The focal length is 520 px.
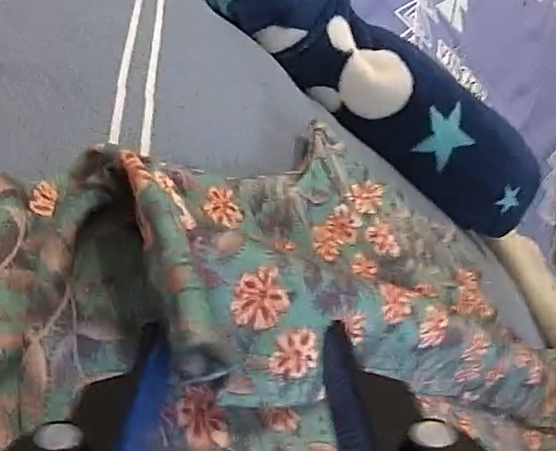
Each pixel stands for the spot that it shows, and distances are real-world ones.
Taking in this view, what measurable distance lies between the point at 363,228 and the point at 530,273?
1.149 ft

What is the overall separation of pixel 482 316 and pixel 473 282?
2.6 centimetres

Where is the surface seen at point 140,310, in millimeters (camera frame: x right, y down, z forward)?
(-41, 26, 151)

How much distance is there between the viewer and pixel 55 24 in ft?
0.714

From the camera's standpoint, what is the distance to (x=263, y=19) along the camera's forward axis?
35.5 centimetres

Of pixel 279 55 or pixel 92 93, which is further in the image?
pixel 279 55

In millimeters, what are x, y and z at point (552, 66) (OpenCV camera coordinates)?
(631, -353, 1035)

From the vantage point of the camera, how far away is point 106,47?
8.86 inches

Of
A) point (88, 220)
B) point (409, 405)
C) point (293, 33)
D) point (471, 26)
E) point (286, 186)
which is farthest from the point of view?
point (471, 26)

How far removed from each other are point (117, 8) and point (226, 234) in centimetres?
14.1

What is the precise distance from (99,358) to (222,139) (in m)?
0.128

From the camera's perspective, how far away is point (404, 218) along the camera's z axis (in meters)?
0.319

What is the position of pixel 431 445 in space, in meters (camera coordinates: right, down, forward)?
(0.026, 0.037, 0.079)

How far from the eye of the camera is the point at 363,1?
0.645 meters

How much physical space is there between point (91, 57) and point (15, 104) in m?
0.047

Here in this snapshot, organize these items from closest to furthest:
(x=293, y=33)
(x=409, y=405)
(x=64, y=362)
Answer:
(x=409, y=405) < (x=64, y=362) < (x=293, y=33)

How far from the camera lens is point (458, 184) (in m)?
0.436

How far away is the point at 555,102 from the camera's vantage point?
1.057 metres

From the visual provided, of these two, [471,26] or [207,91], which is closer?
[207,91]

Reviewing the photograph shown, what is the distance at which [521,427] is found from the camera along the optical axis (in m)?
0.321

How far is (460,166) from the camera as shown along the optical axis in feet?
1.403

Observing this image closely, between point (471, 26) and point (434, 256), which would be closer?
point (434, 256)

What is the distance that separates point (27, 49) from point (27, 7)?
1.29 inches
